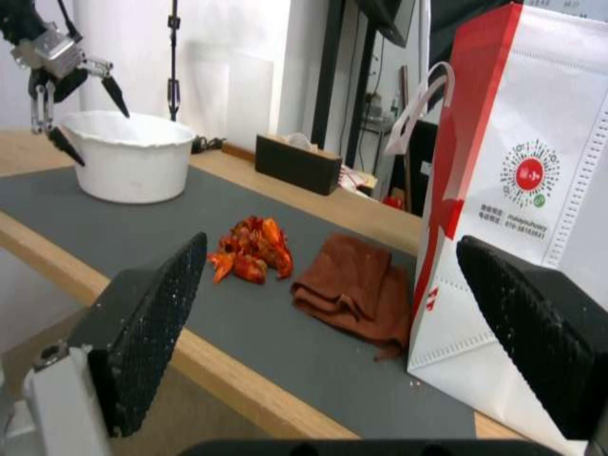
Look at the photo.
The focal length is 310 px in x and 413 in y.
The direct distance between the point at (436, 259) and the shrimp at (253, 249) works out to 280mm.
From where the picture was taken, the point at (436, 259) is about 314mm away.
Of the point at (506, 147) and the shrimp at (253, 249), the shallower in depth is the point at (506, 147).
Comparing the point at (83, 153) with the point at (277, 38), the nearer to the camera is the point at (83, 153).
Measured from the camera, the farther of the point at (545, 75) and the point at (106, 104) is the point at (106, 104).
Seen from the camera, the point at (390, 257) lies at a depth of 549mm.
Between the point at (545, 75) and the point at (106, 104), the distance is 1444mm.
